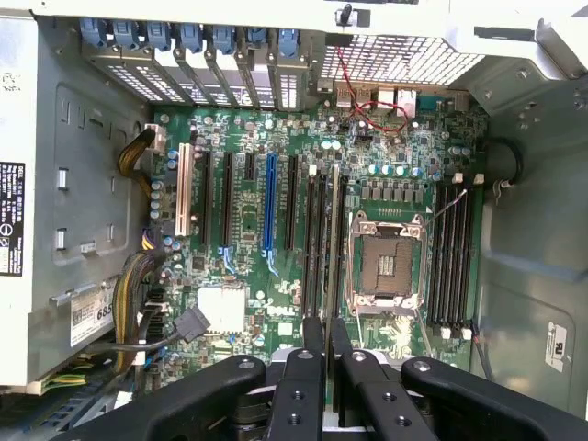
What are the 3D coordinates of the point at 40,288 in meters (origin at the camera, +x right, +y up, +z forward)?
(-0.148, -0.038, 0.211)

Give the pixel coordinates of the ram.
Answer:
(333, 238)

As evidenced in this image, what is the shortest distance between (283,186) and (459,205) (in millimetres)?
171

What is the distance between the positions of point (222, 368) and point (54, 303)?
7.00 inches

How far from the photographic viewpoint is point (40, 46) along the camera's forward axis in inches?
7.80

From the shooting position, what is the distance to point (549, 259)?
26.2cm

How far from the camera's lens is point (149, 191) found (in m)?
0.34

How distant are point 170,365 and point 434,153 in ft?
1.07

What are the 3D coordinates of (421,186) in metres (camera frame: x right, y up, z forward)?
(0.123, 0.036, 0.347)

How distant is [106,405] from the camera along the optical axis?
29.6 centimetres

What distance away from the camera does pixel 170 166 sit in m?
0.34

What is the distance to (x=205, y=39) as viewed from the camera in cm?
23.0

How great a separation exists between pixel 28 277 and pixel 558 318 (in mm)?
339

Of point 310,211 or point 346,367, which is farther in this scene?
point 310,211

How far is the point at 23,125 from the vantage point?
0.20 metres

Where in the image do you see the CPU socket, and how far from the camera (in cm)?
[386, 261], 34.9 cm

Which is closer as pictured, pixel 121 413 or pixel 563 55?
pixel 121 413

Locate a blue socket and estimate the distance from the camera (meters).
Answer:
(270, 201), 0.339 meters

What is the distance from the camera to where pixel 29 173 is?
19.9 centimetres

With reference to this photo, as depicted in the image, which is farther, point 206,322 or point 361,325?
point 361,325
